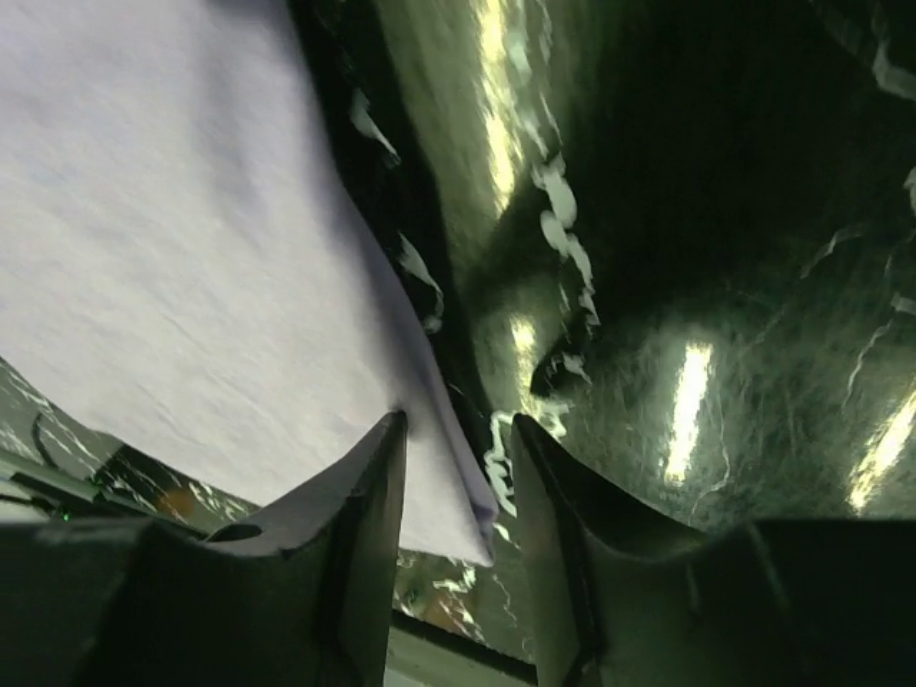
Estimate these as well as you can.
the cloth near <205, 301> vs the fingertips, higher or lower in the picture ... higher
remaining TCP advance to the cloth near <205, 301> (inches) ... 1.2
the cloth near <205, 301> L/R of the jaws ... left
